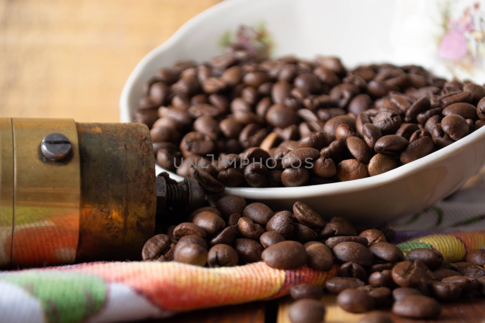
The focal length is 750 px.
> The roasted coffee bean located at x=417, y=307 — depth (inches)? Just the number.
7
